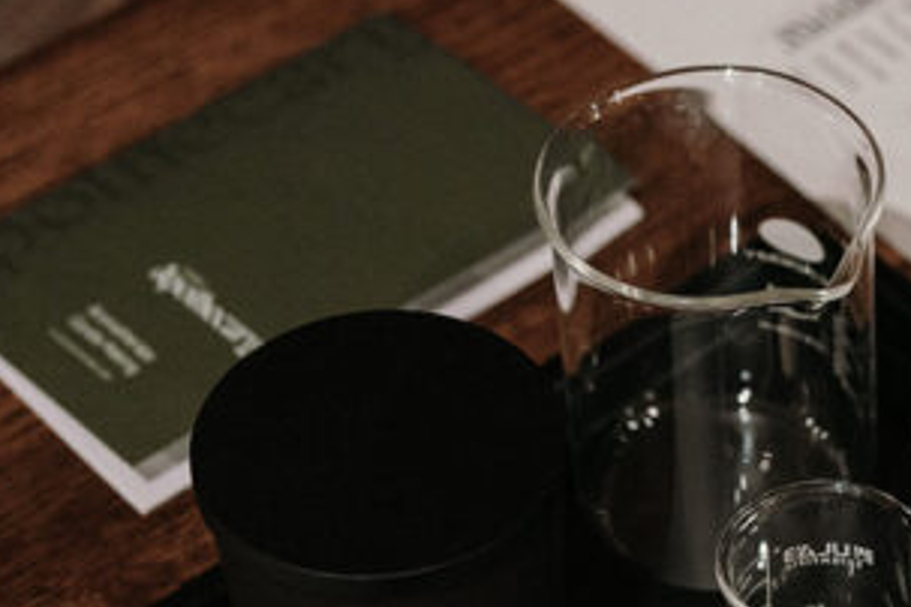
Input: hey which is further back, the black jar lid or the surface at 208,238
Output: surface at 208,238
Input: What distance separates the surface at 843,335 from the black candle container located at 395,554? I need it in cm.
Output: 12.6
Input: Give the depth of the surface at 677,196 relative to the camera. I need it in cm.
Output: 84.4
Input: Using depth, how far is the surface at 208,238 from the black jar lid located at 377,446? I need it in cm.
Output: 17.1
